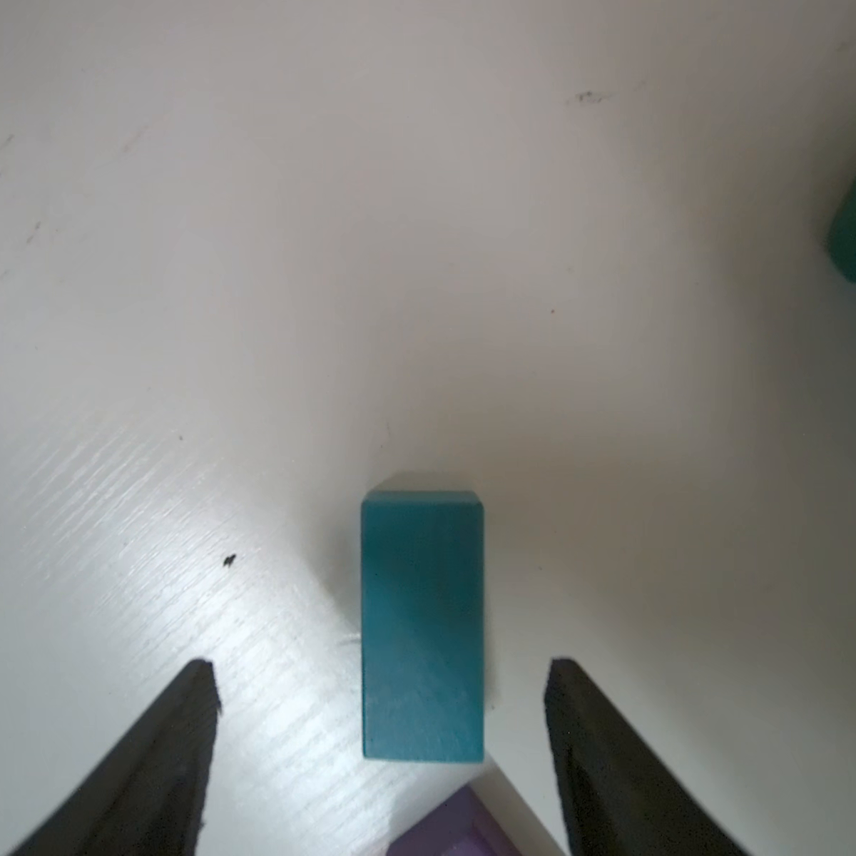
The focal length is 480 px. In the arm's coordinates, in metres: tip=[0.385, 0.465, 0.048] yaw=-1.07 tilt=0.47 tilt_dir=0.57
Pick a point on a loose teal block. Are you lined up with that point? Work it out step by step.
Loose teal block: at (422, 629)
Going straight down, the gripper lands at: (374, 663)
Gap right in the picture ~ 0.011 m
Gap up in the picture ~ 0.008 m
Picture right, in the arm's axes = (cos(yaw), sin(yaw)) = (cos(-1.07), sin(-1.07)) = (0.480, -0.877)
Picture up, in the arm's axes = (-sin(yaw), cos(yaw)) = (0.877, 0.480)
Move = gap right * picture right + gap up * picture up = 0.011 * (0.480, -0.877) + 0.008 * (0.877, 0.480) = (0.012, -0.006) m
Target = tip + move = (0.385, 0.465) + (0.012, -0.006) = (0.397, 0.459) m
Distance to move = sqrt(0.012**2 + (-0.006)**2) = 0.013 m
Lined up (within 0.02 m)? 0.013 < 0.02, so yes
